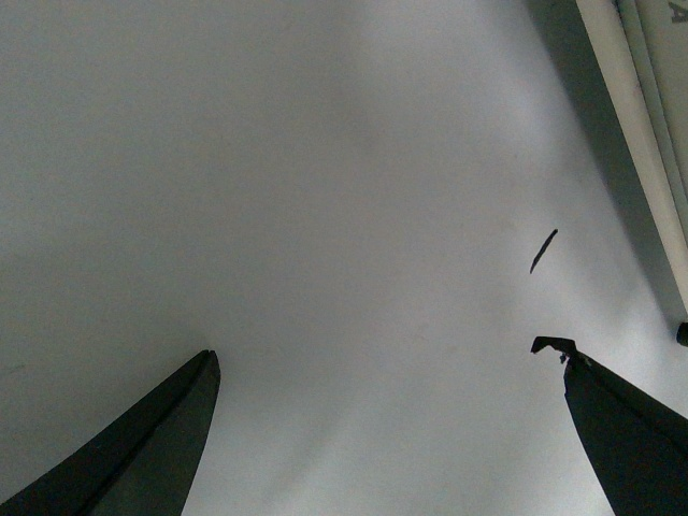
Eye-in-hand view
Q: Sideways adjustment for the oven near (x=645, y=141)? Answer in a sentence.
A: The horizontal offset in the image from the tool tip to the oven near (x=645, y=141) is 3.5 in to the right.
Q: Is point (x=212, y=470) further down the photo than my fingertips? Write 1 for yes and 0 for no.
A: 1.
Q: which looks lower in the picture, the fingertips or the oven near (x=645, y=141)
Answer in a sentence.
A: The fingertips are lower in the picture.
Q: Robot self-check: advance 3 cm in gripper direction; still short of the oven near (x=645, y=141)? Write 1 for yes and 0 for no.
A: 1
